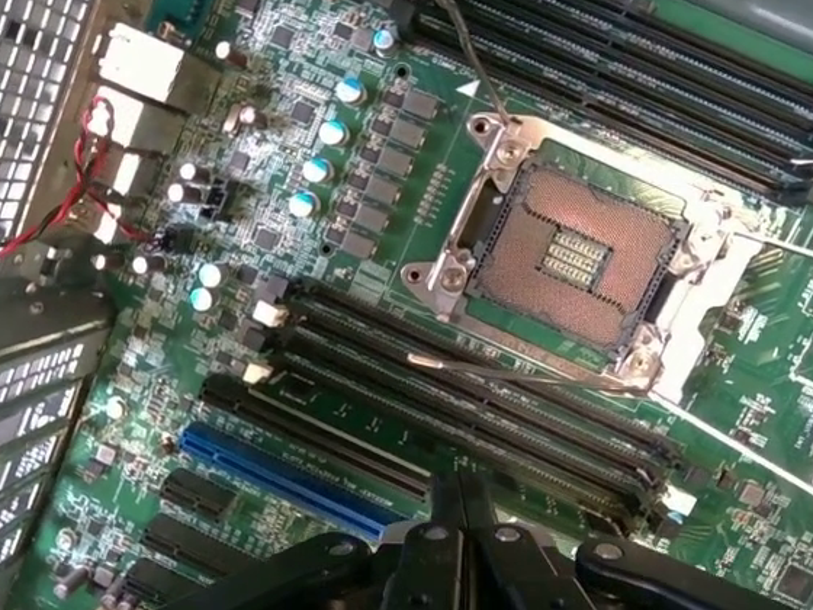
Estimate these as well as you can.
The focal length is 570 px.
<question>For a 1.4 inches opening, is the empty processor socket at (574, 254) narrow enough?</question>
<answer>No.</answer>
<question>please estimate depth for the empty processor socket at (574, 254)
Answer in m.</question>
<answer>~0.196 metres.</answer>
